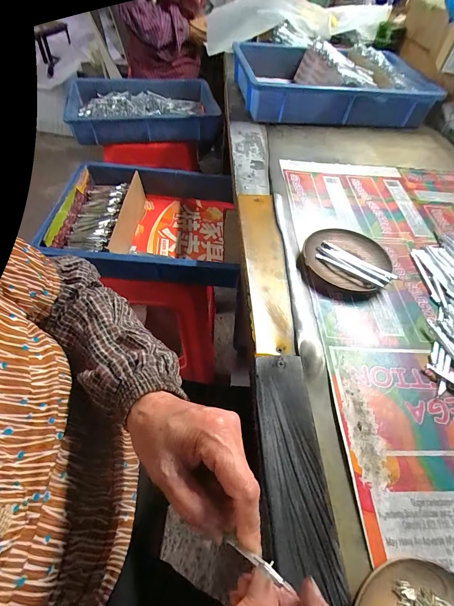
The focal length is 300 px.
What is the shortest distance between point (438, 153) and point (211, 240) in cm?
49.5

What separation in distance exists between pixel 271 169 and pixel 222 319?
2.164 feet

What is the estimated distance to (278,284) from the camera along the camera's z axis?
0.38 m

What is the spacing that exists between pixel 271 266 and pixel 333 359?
0.14 metres

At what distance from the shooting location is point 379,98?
2.019 ft

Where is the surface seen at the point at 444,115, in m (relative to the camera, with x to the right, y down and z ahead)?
(0.517, -0.446, 0.717)

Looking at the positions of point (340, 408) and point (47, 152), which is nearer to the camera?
point (340, 408)

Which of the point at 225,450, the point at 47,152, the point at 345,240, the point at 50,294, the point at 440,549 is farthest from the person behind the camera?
the point at 47,152

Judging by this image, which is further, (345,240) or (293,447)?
(345,240)

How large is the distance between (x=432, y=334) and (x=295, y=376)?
0.18 metres

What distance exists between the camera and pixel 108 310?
31.5 cm

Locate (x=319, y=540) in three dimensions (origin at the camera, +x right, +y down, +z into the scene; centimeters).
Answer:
(6.9, 17.7, 22.4)

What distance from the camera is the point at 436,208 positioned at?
0.51 metres

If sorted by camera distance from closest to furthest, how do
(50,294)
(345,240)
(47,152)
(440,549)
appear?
(440,549) < (50,294) < (345,240) < (47,152)

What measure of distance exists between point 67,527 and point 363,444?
262mm

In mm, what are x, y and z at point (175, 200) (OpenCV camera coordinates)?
(-126, -251, 736)

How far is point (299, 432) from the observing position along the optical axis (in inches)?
10.55

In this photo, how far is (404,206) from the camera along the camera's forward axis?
0.51m

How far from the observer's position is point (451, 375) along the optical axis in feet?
1.04

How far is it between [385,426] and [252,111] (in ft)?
2.27

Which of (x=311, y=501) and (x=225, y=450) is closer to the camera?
(x=225, y=450)

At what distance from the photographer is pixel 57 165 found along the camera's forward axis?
66.83 inches

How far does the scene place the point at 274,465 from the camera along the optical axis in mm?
253
